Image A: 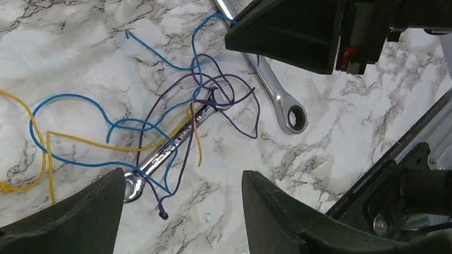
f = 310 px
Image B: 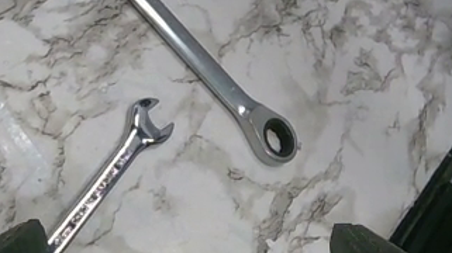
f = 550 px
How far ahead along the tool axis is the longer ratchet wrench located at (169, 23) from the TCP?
22.4 centimeters

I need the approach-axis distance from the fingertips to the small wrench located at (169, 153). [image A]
8.6 centimeters

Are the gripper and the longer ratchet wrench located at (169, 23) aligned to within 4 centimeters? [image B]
no

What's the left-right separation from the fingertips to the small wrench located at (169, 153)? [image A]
2.0 centimeters to the left

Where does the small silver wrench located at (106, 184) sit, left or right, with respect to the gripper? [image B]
left

